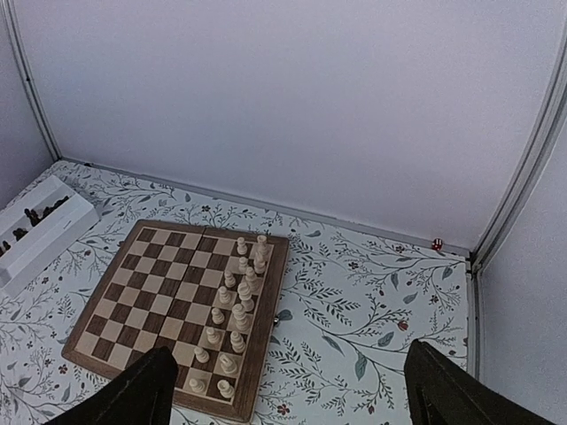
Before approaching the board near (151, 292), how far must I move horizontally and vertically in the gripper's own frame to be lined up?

7.7 in left; 7.6 in down

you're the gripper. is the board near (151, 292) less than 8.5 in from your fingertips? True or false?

false

